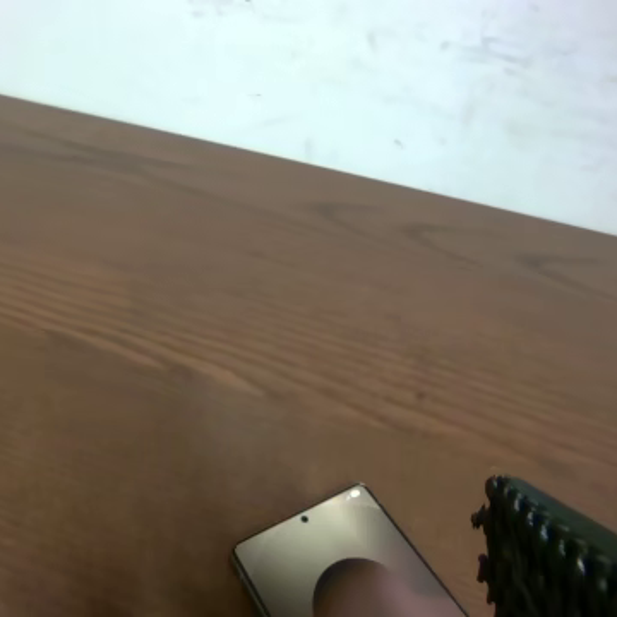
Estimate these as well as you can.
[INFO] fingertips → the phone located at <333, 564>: 0.172 m
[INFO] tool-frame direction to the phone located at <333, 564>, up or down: down
